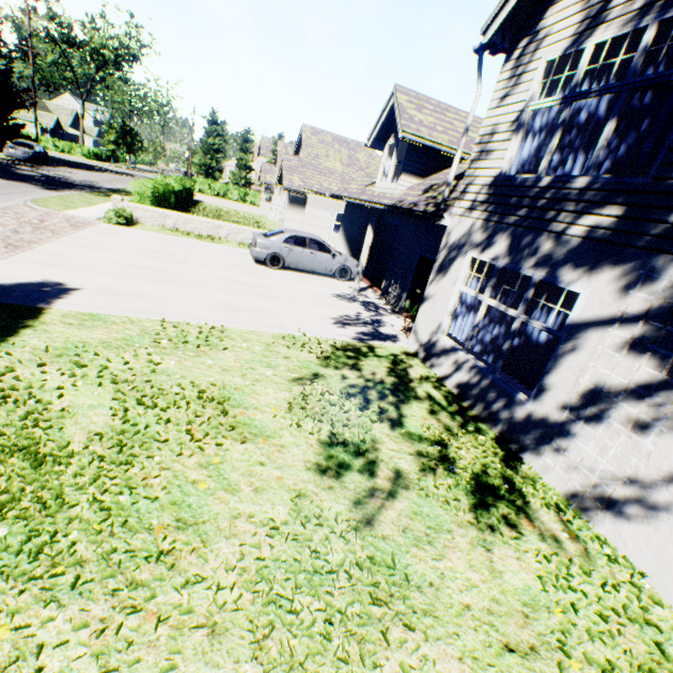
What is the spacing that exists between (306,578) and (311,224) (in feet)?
75.5

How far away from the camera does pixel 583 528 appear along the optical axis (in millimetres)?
4538

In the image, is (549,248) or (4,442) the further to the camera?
(549,248)

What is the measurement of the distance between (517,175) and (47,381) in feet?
27.7

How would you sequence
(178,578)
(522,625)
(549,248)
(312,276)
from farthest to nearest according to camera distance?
(312,276)
(549,248)
(522,625)
(178,578)

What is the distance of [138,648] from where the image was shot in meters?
2.41

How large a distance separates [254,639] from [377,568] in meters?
1.27

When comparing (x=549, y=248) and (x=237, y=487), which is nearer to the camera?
(x=237, y=487)

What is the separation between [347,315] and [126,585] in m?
8.63

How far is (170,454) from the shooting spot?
13.3 feet

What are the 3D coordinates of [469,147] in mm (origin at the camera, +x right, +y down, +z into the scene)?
(4327, -6146, 11120)

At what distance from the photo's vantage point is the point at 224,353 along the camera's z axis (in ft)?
21.8

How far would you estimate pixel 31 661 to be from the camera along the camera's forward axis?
223 cm

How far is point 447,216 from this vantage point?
8060 millimetres

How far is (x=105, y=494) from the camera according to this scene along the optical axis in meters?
3.41

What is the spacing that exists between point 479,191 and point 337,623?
7734 mm

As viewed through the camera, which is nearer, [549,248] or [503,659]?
[503,659]

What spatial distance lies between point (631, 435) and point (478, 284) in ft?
13.2

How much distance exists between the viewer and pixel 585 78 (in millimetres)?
5591

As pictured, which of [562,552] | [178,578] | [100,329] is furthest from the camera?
[100,329]

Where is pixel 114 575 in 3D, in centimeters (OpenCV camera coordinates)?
(-179, 193, 276)

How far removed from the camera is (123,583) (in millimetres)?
2744

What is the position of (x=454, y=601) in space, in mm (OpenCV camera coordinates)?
(1115, 2506, 3233)
